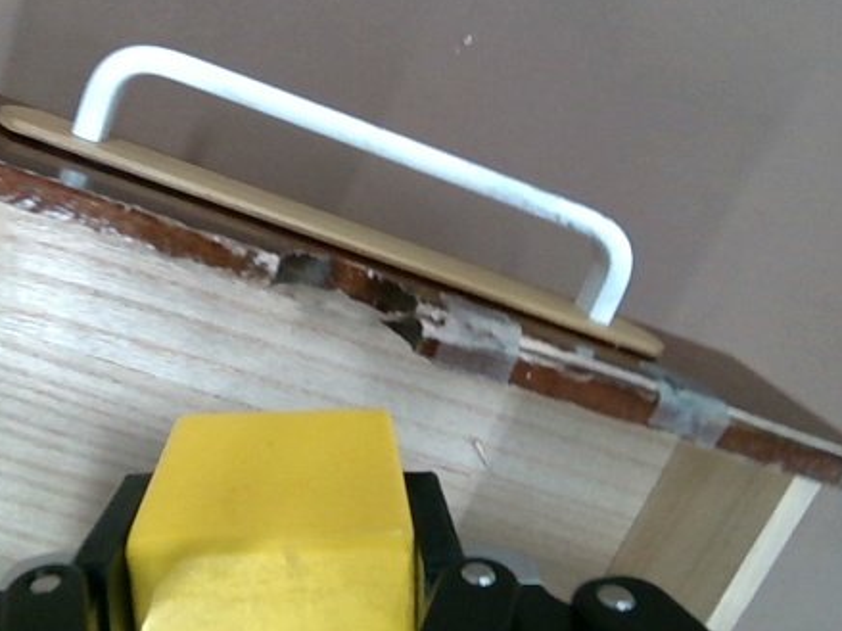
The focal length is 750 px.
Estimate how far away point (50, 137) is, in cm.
18.9
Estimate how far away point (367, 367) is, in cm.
25.2
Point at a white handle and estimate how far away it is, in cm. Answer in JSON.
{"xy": [603, 290], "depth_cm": 21.7}
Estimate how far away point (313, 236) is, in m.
0.200
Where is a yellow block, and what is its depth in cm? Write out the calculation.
Position in the image: (271, 541)
Edges: (127, 552), (415, 552)
Span in the image = 415 - 127 = 288 px
True span ≈ 5.0 cm
Depth = focal length × true span / span in the image = 750 × 5.0 / 288 = 13.0 cm
